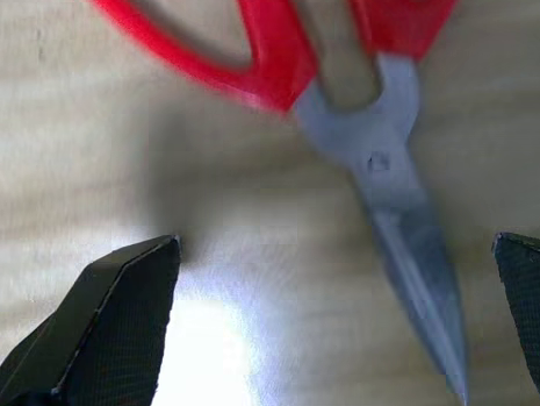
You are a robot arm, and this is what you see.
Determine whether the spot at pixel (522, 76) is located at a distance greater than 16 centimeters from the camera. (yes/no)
No.
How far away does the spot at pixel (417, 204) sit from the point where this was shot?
10.7 centimeters.
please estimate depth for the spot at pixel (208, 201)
10.9 centimeters.
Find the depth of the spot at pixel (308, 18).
10.1 centimeters.
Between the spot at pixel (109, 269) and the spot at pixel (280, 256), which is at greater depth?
The spot at pixel (280, 256).
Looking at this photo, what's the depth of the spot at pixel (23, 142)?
10.7 centimeters.
